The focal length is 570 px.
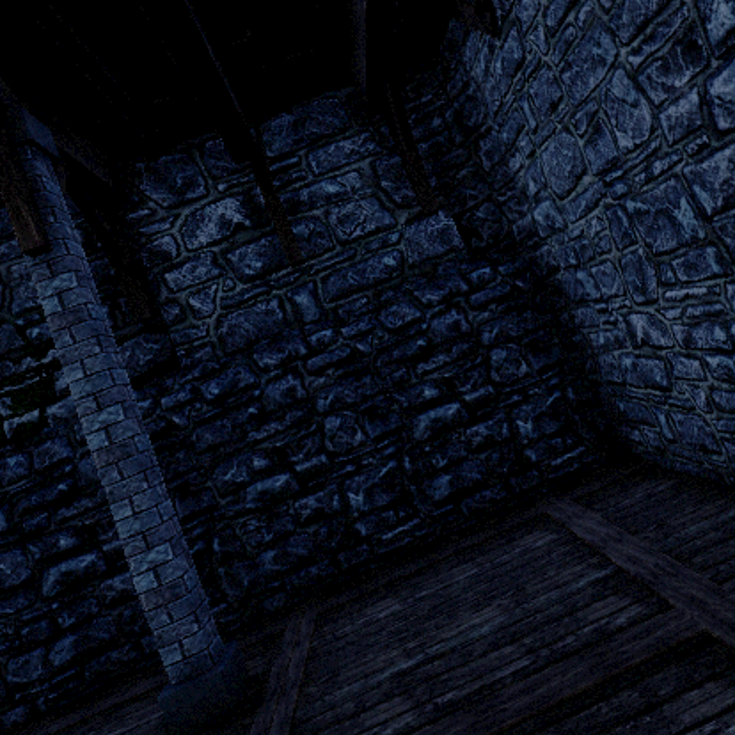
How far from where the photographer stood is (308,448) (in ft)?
23.2

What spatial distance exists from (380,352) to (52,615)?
15.6 feet

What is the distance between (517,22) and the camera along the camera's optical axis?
520 centimetres

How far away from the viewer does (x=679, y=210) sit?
158 inches

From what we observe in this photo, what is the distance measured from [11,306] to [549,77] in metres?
7.07

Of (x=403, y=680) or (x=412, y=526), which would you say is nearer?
(x=403, y=680)

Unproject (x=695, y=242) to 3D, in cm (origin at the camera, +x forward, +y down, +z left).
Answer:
(400, -95, -246)

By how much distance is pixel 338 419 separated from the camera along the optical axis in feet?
23.0

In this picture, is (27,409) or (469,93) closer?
(469,93)

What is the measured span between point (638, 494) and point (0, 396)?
7.65 m

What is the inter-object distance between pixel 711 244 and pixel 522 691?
126 inches

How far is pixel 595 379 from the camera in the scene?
6965 millimetres

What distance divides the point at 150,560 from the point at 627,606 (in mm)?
3701

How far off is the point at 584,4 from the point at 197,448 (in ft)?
19.9

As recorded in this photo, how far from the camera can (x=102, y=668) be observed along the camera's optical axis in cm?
696

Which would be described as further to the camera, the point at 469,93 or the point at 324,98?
the point at 324,98

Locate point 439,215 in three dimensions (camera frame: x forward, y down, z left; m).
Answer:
(7.52, -2.09, -1.00)

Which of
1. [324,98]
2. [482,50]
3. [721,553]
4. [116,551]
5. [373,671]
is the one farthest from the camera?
[324,98]

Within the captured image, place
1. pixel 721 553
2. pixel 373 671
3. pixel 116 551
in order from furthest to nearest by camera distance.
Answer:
pixel 116 551
pixel 373 671
pixel 721 553

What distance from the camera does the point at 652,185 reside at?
166 inches

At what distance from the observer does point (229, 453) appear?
7064 mm

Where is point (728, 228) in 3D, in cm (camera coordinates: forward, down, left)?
(360, -95, -246)

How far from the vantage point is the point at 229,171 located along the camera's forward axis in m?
7.57
